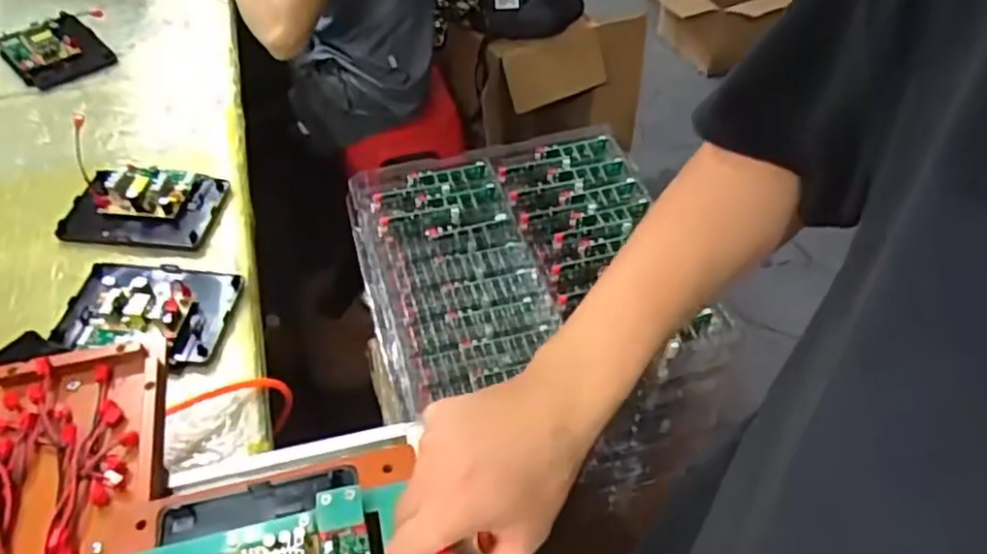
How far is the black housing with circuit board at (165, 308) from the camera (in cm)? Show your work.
Endpoints: (70, 298), (227, 324)
Real span ≈ 18.0 cm
Span in pixels = √((227 - 70)² + (324 - 298)²) = 159 px
Focal length ≈ 710 px
Distance from the camera = focal length · real span / span in pixels = 710 · 18.0 / 159 = 80.4 cm
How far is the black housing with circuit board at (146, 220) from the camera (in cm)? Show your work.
Endpoints: (73, 201), (220, 213)
Real span ≈ 19.1 cm
Span in pixels = √((220 - 73)² + (213 - 201)²) = 147 px
Distance from the camera = focal length · real span / span in pixels = 710 · 19.1 / 147 = 92.3 cm
